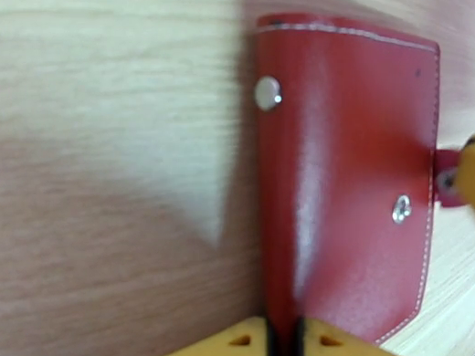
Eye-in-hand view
Operator: Which direction must the red card holder at column 347, row 127 be moved, horizontally, to be centred in the photograph?
Options: left | right
Robot: left
Operator: For the gripper to back away from the red card holder at column 347, row 127, is the correct image-space direction up or down?
Options: down | up
Robot: down
